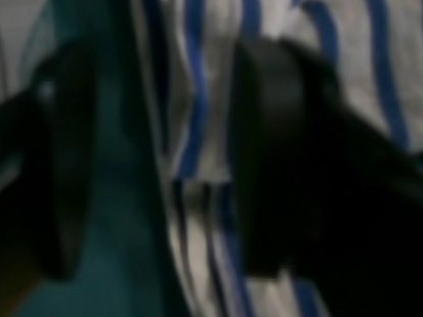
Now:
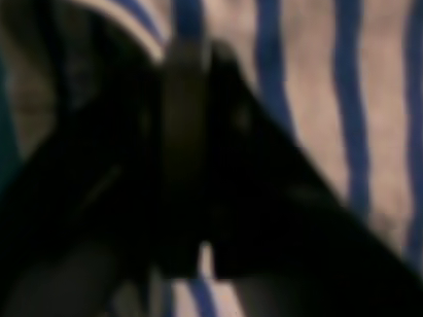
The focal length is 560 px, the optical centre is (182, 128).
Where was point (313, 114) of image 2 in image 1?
out of view
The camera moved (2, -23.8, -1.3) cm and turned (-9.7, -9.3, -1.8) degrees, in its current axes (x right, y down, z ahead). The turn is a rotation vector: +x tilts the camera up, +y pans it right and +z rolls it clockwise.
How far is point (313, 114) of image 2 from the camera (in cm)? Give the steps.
Same point in image 1: out of view, so can't triangulate
Depth by eye ≈ 14.9 cm
